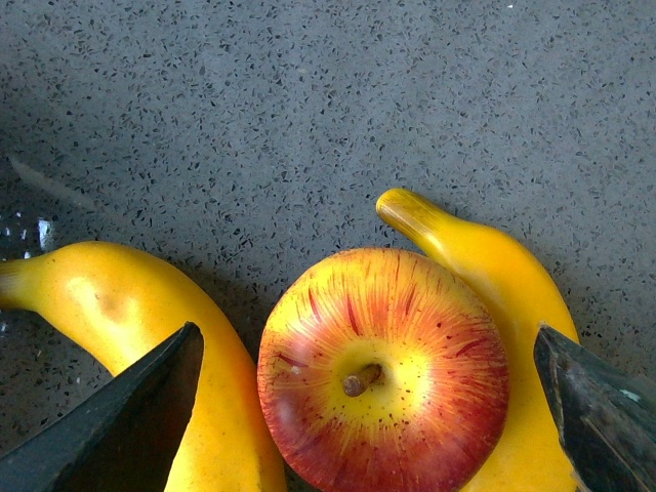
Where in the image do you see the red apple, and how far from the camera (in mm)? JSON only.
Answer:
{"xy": [384, 370], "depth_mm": 109}

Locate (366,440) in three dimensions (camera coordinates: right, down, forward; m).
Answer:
(0.010, 0.046, 0.100)

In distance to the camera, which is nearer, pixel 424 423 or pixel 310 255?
pixel 424 423

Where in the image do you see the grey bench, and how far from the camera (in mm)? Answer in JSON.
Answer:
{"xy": [309, 103], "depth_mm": 183}

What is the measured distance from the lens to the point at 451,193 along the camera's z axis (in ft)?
0.60

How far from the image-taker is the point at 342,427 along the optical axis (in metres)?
0.10

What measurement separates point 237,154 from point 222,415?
0.11 m

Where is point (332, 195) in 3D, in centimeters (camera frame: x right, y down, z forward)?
(0.2, -2.4, 17.7)

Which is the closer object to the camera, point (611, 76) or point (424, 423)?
point (424, 423)

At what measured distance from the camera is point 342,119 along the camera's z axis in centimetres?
18.3

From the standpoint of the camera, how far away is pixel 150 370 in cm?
7.9

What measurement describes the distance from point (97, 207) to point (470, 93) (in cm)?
17.3

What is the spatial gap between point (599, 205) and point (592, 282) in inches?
1.43

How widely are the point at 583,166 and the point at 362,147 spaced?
105 millimetres

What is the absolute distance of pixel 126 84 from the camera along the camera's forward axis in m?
0.18

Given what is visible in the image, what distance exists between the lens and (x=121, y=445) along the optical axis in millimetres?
68

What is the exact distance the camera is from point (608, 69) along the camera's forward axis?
19.9 centimetres

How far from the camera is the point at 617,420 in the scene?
0.07 metres

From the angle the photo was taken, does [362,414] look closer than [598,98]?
Yes
